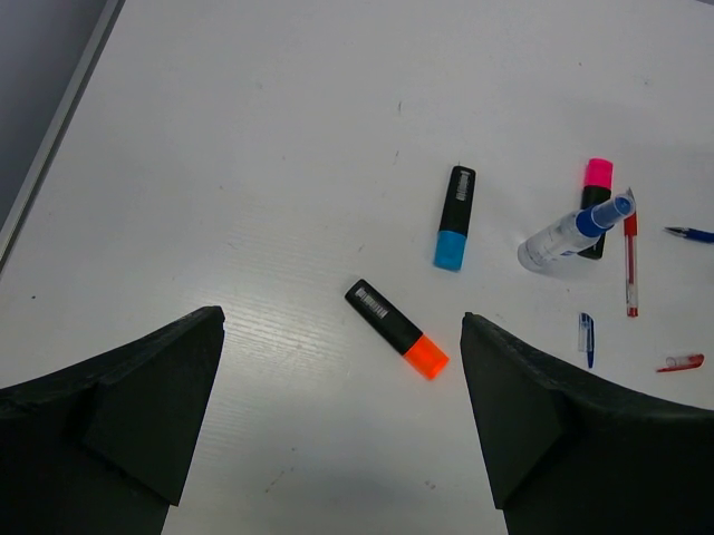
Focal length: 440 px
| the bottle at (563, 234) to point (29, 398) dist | 14.2 in |
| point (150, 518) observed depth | 3.9 in |
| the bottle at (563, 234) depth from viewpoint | 13.8 in |
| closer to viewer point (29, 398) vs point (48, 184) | point (29, 398) |
